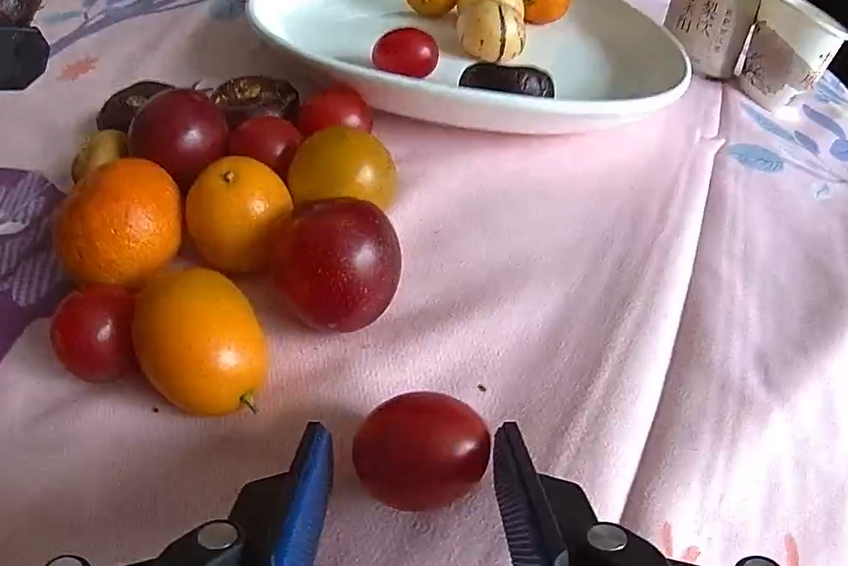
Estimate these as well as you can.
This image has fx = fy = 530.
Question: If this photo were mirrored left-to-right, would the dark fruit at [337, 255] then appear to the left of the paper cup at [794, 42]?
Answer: No.

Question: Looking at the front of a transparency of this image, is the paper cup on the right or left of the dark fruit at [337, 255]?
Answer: Right.

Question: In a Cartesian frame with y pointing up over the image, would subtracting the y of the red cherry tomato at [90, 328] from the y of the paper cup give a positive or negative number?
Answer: Positive.

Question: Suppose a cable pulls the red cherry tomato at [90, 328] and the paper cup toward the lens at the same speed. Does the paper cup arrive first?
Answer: No.

